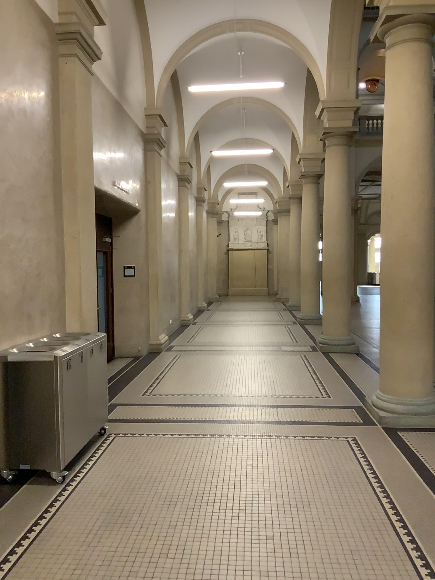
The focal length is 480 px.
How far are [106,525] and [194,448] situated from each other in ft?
4.41

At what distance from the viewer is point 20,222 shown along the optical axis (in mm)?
4242

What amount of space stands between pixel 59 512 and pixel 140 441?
1.29m

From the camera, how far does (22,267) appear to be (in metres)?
4.29

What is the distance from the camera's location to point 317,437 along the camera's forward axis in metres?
4.53

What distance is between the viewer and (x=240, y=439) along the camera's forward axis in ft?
14.8

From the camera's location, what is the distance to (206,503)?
3342mm

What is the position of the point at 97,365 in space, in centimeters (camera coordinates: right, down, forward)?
(-108, 74, 439)

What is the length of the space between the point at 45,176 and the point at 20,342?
1.71 meters

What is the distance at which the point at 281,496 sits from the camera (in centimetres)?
342

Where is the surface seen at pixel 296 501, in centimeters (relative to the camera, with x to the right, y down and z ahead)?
(56, 151, 336)

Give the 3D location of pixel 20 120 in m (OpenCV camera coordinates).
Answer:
(-1.70, -1.42, 4.17)

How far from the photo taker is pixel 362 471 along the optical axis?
3.79 meters

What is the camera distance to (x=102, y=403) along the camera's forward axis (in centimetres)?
451

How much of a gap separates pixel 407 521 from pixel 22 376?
9.53 feet

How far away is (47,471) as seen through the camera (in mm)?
3771
